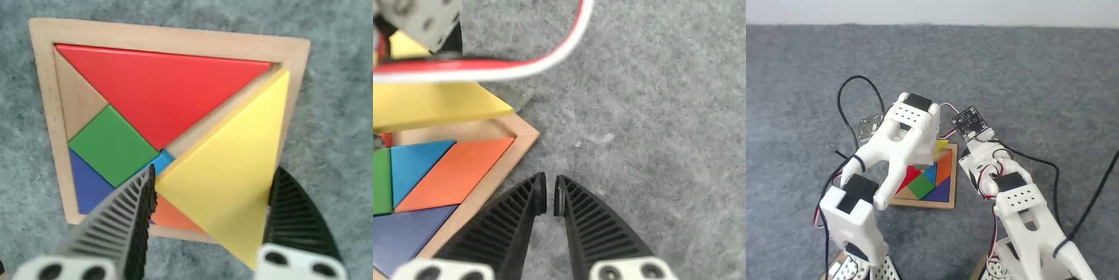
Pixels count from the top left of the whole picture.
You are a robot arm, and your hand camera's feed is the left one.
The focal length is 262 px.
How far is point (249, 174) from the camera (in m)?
0.106
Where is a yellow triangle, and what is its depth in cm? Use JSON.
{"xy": [232, 152], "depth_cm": 10.2}
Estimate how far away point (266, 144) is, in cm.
10.0
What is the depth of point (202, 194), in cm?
11.1
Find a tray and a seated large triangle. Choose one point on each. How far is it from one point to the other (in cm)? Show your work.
Tray: at (175, 34), depth: about 11.3 cm
Seated large triangle: at (163, 87), depth: about 12.3 cm
Gap across the image: about 2.1 cm
Depth gap = 12.3 - 11.3 = 1.0 cm
Distance = sqrt(gap across the image^2 + depth gap^2) = sqrt(2.1^2 + 1.0^2) = 2.3 cm
